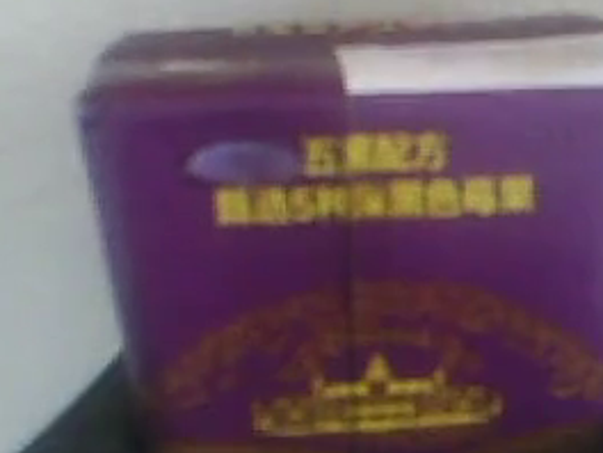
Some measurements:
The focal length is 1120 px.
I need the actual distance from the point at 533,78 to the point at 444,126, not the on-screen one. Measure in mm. 8 millimeters
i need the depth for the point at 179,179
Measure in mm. 89 millimeters
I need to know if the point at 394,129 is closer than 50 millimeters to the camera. nope
